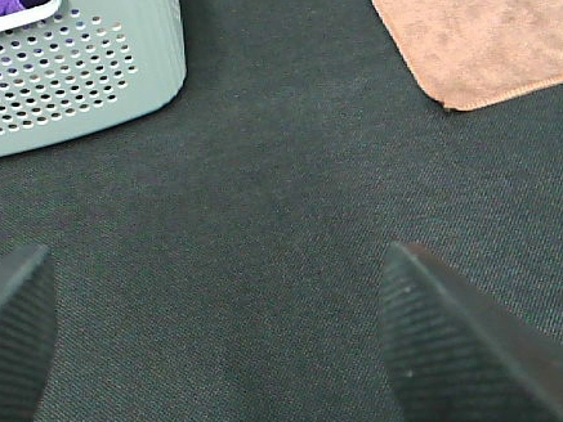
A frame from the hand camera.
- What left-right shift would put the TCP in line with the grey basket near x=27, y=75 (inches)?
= 4.5 to the left
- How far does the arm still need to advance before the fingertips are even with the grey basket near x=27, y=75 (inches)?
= 11.2
